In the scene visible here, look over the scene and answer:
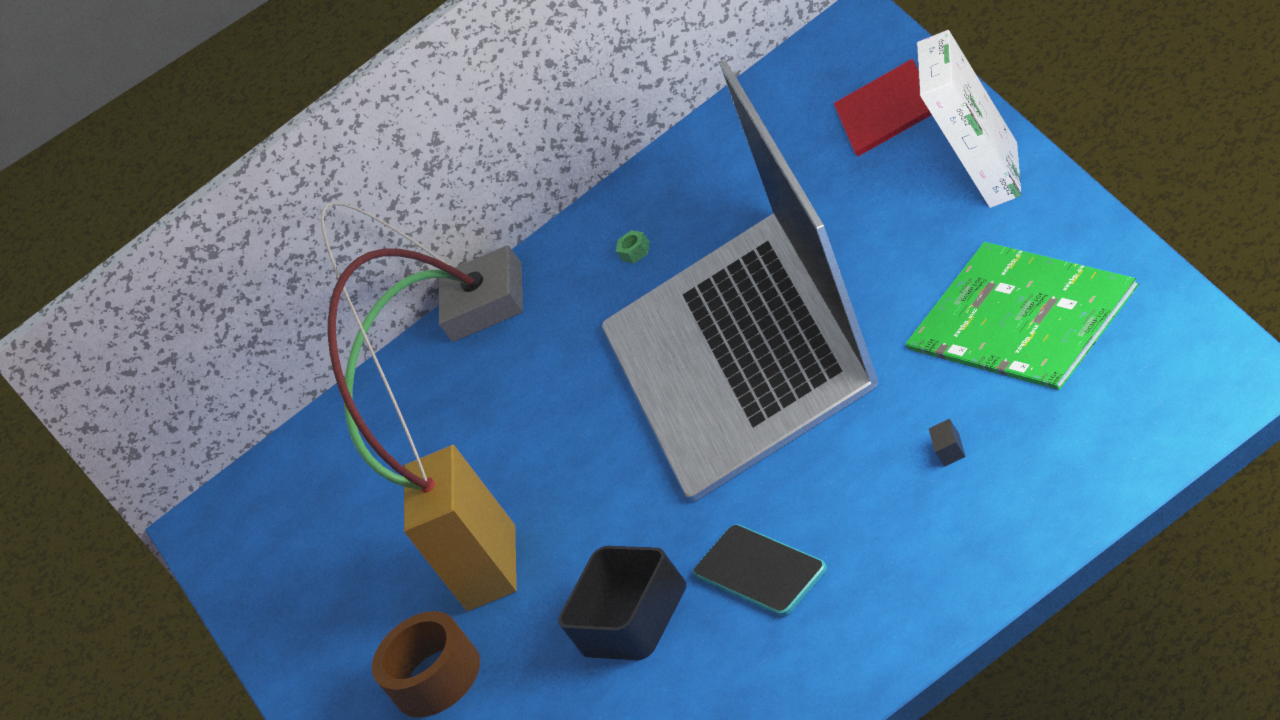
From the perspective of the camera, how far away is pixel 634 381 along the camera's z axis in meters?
4.82

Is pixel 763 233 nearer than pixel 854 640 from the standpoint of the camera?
No

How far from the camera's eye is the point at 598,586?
460.1 cm

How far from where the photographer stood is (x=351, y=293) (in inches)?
198.91

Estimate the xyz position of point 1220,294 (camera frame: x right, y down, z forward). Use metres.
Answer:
(0.582, -0.066, 4.480)

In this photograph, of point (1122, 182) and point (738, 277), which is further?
point (1122, 182)

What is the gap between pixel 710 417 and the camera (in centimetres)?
471.6

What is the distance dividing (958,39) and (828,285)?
166.4 cm

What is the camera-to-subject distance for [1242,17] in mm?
5963

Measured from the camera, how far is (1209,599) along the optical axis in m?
5.26

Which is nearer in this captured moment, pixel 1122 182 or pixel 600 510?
pixel 600 510

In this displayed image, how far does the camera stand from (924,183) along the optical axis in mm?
4829

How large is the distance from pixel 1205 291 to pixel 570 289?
0.82m

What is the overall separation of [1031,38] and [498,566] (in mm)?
1762

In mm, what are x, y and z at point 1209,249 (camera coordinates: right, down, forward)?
(724, -140, 5680)

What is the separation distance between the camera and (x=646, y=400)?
15.705 feet

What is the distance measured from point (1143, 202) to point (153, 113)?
6.396ft
